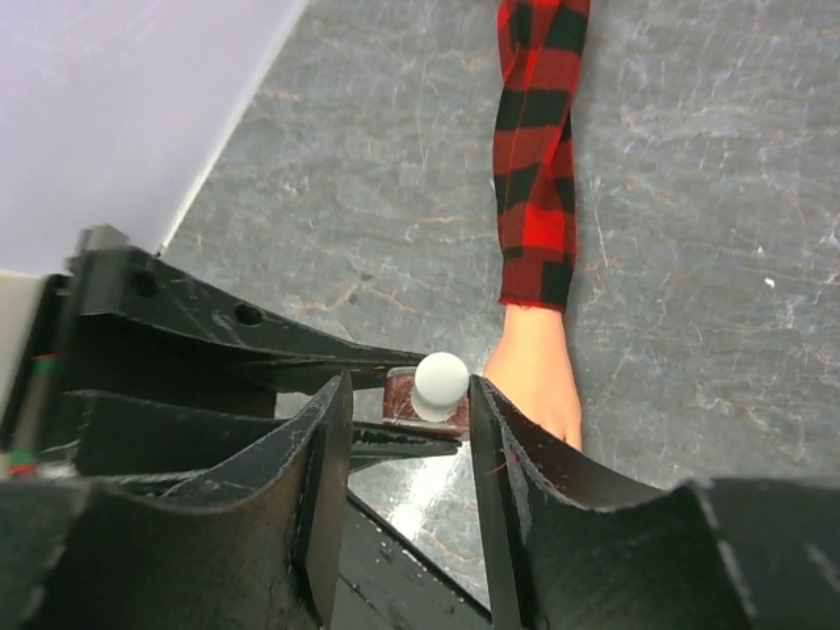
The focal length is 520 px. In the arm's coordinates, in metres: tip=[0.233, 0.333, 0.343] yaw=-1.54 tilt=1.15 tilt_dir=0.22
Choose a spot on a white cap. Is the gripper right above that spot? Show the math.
White cap: pixel (441, 374)
Where the gripper would land: (411, 387)
Error right in the image ≈ 0.009 m
Error up in the image ≈ 0.004 m
Image right, in the arm's axes = (cos(yaw), sin(yaw)) = (cos(-1.54), sin(-1.54)) = (0.031, -1.000)
Image up, in the arm's axes = (-sin(yaw), cos(yaw)) = (1.000, 0.031)
Move = error right * image right + error up * image up = 0.009 * (0.031, -1.000) + 0.004 * (1.000, 0.031) = (0.004, -0.009) m
New position = tip + move = (0.233, 0.333) + (0.004, -0.009) = (0.237, 0.324) m
Distance to move = sqrt(0.004^2 + (-0.009)^2) = 0.010 m
Lined up (within 0.02 m)? 0.010 < 0.02, so yes
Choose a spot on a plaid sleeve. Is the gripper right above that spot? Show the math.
Plaid sleeve: pixel (541, 32)
Where the gripper would land: (411, 387)
Error right in the image ≈ 0.017 m
Error up in the image ≈ 0.342 m
Image right, in the arm's axes = (cos(yaw), sin(yaw)) = (cos(-1.54), sin(-1.54)) = (0.031, -1.000)
Image up, in the arm's axes = (-sin(yaw), cos(yaw)) = (1.000, 0.031)
Move = error right * image right + error up * image up = 0.017 * (0.031, -1.000) + 0.342 * (1.000, 0.031) = (0.343, -0.006) m
New position = tip + move = (0.233, 0.333) + (0.343, -0.006) = (0.576, 0.327) m
Distance to move = sqrt(0.343^2 + (-0.006)^2) = 0.343 m
Lined up (within 0.02 m)? 0.343 >= 0.02, so no
